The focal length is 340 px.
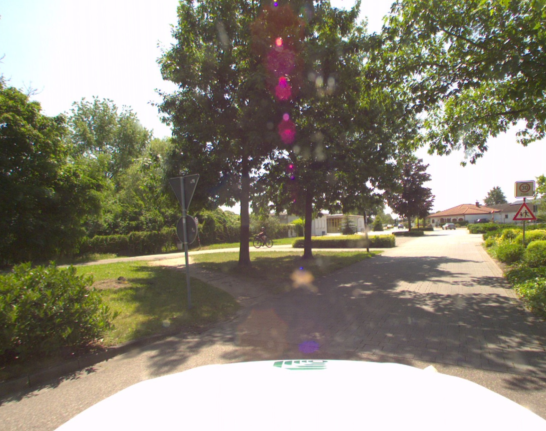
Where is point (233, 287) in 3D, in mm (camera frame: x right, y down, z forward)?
(-1093, 2029, 9518)

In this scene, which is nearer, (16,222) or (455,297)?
(455,297)

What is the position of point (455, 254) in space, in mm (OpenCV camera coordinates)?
(8731, 1838, 15413)

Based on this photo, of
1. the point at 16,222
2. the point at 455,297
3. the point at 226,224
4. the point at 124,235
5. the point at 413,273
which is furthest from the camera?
the point at 226,224

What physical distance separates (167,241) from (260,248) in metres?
7.54

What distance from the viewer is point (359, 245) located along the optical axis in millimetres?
22946

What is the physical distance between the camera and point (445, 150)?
37.8 ft

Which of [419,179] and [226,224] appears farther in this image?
[419,179]

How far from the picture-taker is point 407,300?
6.68m

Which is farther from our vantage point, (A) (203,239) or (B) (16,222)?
(A) (203,239)

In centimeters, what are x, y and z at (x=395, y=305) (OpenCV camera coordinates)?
(239, 174, 631)

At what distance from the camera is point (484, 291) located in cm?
722

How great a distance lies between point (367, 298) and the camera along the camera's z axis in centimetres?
712

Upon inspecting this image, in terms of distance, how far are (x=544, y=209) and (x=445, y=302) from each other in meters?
30.6

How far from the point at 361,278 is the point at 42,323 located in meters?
8.00

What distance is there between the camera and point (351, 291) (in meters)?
7.89

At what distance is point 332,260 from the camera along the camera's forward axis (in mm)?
14815

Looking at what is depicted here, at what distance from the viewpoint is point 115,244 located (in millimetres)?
25386

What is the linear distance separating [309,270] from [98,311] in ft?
27.3

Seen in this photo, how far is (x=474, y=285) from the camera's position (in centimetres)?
805

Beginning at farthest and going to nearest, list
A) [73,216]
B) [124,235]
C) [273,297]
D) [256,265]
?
1. [124,235]
2. [73,216]
3. [256,265]
4. [273,297]

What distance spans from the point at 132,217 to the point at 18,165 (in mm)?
12806

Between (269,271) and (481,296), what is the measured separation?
272 inches
